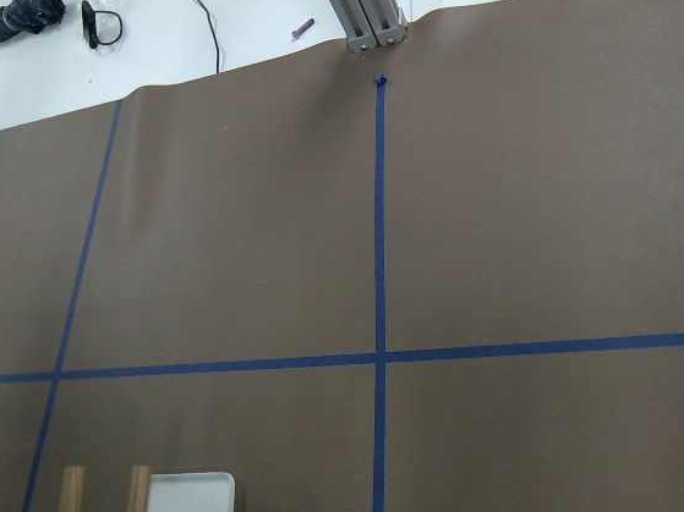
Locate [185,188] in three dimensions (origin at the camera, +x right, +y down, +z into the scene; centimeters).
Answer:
(-19.5, -8.4, 71.2)

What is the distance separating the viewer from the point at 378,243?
578mm

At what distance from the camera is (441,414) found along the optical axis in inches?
19.25

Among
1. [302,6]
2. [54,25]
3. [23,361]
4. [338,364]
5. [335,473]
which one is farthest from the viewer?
[54,25]

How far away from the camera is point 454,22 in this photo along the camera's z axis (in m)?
0.647

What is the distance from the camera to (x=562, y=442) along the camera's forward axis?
0.445 m

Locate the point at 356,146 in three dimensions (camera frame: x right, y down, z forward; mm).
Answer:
(17, -124, 636)

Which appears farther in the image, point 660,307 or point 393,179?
point 393,179

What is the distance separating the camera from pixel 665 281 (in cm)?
46.1

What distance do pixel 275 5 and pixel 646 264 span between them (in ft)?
2.405

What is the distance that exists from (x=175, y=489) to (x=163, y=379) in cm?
11.6

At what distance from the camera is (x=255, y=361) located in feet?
1.905

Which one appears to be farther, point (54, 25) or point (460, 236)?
point (54, 25)

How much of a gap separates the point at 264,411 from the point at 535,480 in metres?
0.255

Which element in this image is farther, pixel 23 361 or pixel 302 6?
pixel 302 6

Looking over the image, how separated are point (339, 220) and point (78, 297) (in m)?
0.351

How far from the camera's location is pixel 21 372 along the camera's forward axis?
69.9 cm

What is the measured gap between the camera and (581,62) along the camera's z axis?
0.567 metres

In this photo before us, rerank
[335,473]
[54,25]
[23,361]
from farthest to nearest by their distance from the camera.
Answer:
[54,25] → [23,361] → [335,473]

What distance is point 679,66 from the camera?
0.526 meters

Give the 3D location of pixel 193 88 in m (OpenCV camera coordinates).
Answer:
(-0.202, -0.229, 0.778)

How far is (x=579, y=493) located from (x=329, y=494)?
208 millimetres
